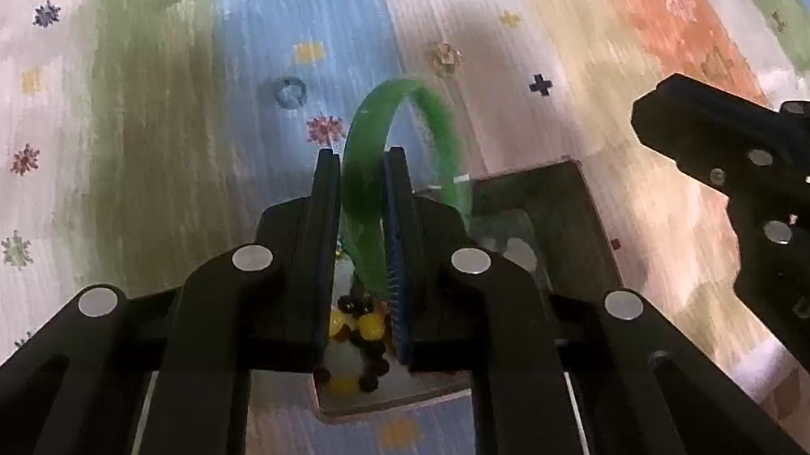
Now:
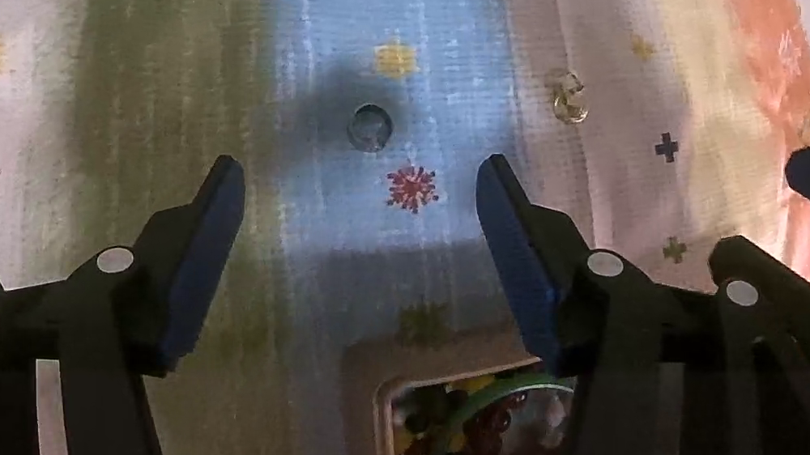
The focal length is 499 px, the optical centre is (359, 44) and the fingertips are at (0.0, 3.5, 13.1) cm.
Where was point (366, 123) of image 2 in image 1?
[290, 92]
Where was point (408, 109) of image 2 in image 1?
[320, 81]
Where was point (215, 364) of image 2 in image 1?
[189, 258]
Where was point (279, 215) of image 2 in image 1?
[232, 154]
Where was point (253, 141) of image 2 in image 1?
[213, 111]
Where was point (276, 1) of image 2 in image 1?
[224, 26]
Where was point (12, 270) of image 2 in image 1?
[48, 211]
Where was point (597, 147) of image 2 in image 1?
[475, 92]
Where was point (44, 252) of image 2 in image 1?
[71, 196]
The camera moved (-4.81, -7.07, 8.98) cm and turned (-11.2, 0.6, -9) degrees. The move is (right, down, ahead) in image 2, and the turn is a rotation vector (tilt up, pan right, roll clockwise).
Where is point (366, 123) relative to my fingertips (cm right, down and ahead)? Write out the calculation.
In image 1: (290, 92)
Lens distortion: small
With the camera's turn undone = (290, 92) rotated by (11.2, -0.6, 9) degrees = (285, -17)
Parallax in y = -17 - 123 = -140 px
Pixels from centre = -17 - 44 = -61 px
Depth = (focal length * move down - pixels from centre * move ahead) / parallax = (499 * (-7.07) - (-61) * 8.98) / (-140) = (-3527.93 - (-547.78)) / (-140) = -2980.15 / (-140) = 21.3 cm
Right of the camera = (x - centre x) * depth / focal length = (366 - 359) * 21.3 / 499 = 0.3 cm
Down from the camera = (y - centre y) * depth / focal length = (123 - 44) * 21.3 / 499 = 3.4 cm
Offset = (right, down, depth) - fingertips = (0.3, 3.4, 21.3) - (0.0, 3.5, 13.1) = (0.3, -0.1, 8.2) cm
If I closed now, would that point be between the fingertips? no
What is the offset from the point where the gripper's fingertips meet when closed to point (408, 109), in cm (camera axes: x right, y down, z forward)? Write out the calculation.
In image 1: (320, 81)
Lens distortion: small
With the camera's turn undone = (320, 81) rotated by (11.2, -0.6, 9) degrees = (317, -24)
Parallax in y = -24 - 109 = -133 px
Pixels from centre = -24 - 44 = -68 px
Depth = (focal length * move down - pixels from centre * move ahead) / parallax = (499 * (-7.07) - (-68) * 8.98) / (-133) = (-3527.93 - (-610.64)) / (-133) = -2917.29 / (-133) = 21.9 cm
Right of the camera = (x - centre x) * depth / focal length = (408 - 359) * 21.9 / 499 = 2.2 cm
Down from the camera = (y - centre y) * depth / focal length = (109 - 44) * 21.9 / 499 = 2.9 cm
Offset = (right, down, depth) - fingertips = (2.2, 2.9, 21.9) - (0.0, 3.5, 13.1) = (2.2, -0.6, 8.8) cm
If I closed now, would that point be between the fingertips? no
